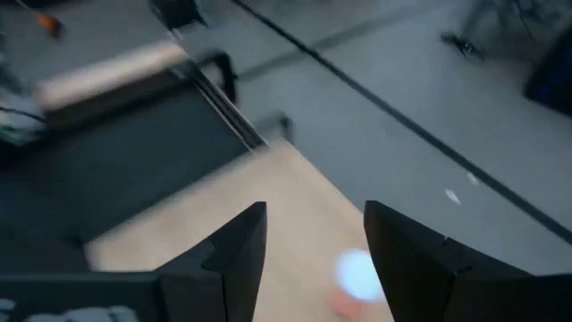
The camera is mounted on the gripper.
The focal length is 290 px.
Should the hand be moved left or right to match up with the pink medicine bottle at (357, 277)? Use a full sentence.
To center on the pink medicine bottle at (357, 277), the arm must translate right.

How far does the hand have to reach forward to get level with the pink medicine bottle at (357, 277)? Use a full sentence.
The along-axis distance from the fingertips to the pink medicine bottle at (357, 277) works out to 0.03 m.

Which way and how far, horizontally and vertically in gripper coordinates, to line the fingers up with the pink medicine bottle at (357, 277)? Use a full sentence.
The sideways and vertical offset from the gripper's axis to the pink medicine bottle at (357, 277) is 0.03 m to the right and 0.06 m down.

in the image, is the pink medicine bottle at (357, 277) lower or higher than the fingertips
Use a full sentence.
The pink medicine bottle at (357, 277) is lower in the image.

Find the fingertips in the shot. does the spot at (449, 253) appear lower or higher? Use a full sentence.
The spot at (449, 253) is lower in the shot.

